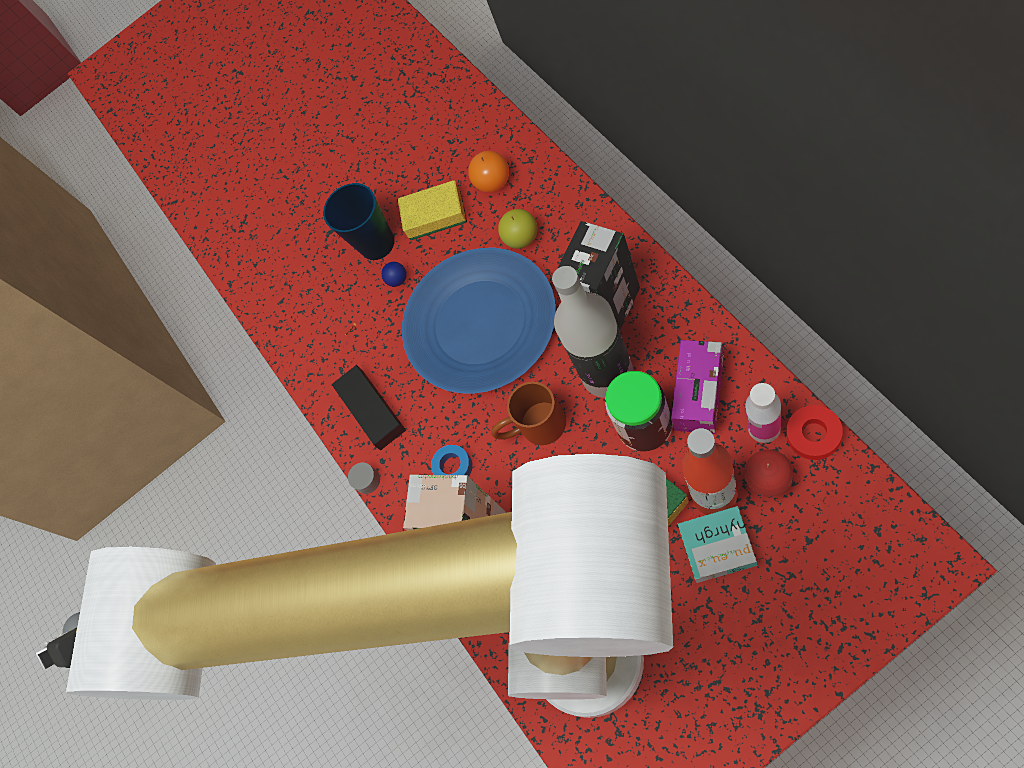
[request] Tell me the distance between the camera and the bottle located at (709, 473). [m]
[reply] 1.15 m
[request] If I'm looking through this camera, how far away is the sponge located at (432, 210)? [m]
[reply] 1.55 m
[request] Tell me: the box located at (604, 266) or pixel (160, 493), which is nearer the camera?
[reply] the box located at (604, 266)
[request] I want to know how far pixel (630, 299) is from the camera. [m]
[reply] 1.42 m
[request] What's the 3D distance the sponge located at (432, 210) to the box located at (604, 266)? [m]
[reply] 0.38 m
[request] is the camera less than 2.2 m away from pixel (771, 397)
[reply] yes
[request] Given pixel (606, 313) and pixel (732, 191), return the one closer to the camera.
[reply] pixel (606, 313)
